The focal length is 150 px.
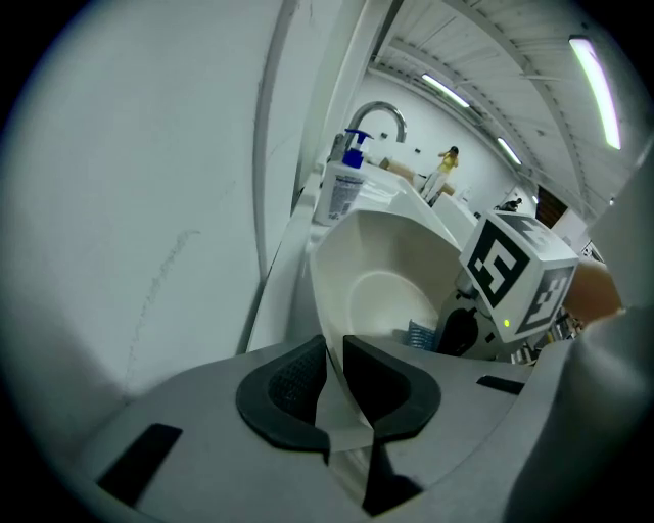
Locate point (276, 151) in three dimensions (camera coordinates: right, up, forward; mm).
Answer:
(-34, 71, 85)

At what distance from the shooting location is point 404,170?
7.212 ft

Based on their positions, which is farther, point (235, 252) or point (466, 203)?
point (466, 203)

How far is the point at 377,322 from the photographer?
0.671 ft

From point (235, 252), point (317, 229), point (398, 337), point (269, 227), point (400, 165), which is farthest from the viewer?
point (400, 165)

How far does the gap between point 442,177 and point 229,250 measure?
14.850 feet

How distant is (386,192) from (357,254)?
0.573 m

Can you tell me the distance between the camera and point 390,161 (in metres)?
2.171

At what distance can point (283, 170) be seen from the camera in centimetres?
11.4

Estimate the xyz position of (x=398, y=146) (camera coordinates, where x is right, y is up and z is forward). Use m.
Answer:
(1.770, 2.978, 3.268)

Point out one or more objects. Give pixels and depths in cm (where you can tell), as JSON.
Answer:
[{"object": "curved faucet", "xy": [380, 104]}, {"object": "scrubber", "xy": [420, 333], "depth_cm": 18.7}]

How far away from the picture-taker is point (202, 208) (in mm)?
46

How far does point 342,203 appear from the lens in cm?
26.0

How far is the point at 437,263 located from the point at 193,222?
0.329 meters

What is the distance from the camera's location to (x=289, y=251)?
17.7cm

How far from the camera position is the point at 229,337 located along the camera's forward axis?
8.8 cm

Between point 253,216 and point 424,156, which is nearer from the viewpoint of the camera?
point 253,216

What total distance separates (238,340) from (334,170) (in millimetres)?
243
